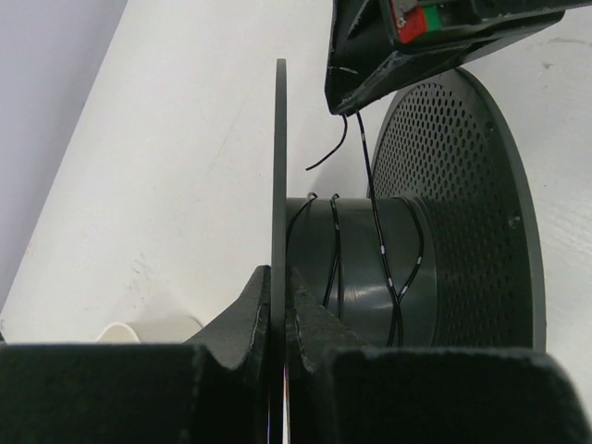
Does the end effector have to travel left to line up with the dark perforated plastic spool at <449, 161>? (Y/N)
N
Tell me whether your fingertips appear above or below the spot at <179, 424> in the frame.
The fingertips appear above the spot at <179, 424> in the frame.
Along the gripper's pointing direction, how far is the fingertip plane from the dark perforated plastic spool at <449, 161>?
4.4 cm or so.
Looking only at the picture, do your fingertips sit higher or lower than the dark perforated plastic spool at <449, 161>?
The fingertips are lower in the picture.
